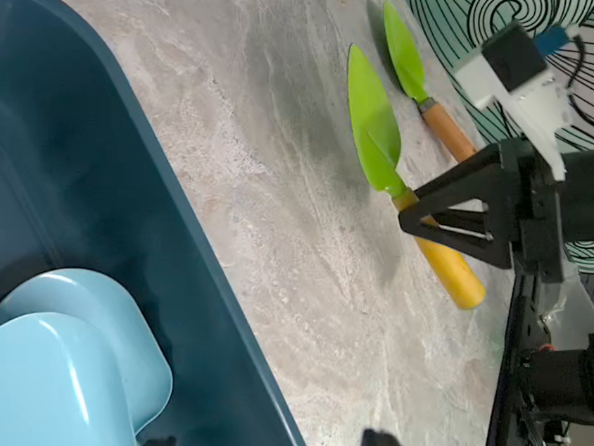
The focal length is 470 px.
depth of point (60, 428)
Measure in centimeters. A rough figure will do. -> ~19 cm
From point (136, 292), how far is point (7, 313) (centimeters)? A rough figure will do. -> ~6 cm
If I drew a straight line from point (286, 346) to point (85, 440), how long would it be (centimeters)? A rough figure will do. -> ~14 cm
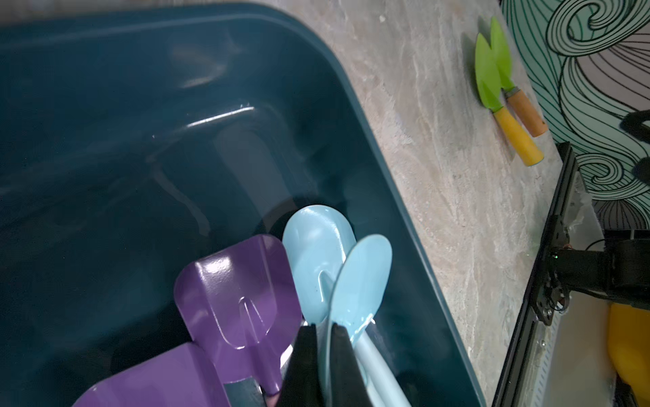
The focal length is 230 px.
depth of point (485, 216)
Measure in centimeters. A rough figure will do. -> ~32 cm
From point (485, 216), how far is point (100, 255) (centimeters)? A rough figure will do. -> ~40 cm
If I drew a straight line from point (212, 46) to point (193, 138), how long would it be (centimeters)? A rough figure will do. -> ~6 cm
